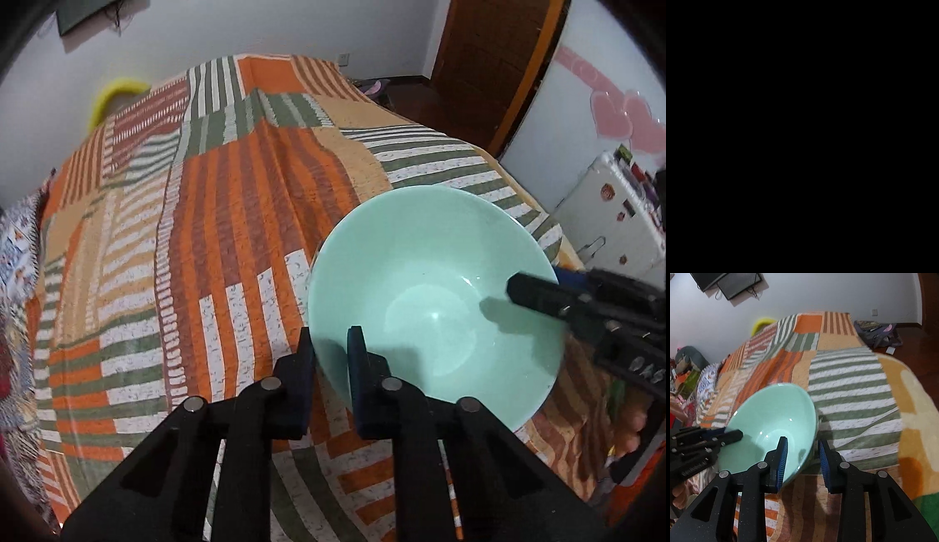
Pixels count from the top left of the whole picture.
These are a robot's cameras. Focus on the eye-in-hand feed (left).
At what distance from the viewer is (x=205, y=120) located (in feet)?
0.954

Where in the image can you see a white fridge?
(616, 208)

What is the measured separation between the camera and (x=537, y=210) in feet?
0.632

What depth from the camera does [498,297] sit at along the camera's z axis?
14.6cm

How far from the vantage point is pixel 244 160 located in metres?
0.219

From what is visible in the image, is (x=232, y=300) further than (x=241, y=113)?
No

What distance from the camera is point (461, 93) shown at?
1.421 meters

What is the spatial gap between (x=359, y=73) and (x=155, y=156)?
1.682 meters

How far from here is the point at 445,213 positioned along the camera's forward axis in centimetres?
14.9

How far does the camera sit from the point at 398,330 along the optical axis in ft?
0.503

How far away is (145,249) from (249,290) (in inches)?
4.87

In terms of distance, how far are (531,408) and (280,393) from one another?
123 mm

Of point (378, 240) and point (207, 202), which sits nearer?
point (378, 240)

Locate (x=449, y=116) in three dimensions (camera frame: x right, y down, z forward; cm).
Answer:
(84.4, -111.3, 147.8)

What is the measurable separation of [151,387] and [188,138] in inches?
11.88

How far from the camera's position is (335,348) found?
0.384 ft

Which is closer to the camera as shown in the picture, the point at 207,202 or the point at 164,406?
the point at 164,406

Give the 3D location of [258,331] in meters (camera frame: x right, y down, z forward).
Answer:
(-0.043, 0.036, 0.141)

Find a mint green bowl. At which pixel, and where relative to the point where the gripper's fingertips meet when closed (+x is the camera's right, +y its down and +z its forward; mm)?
[433,300], offset (66, -14, 29)
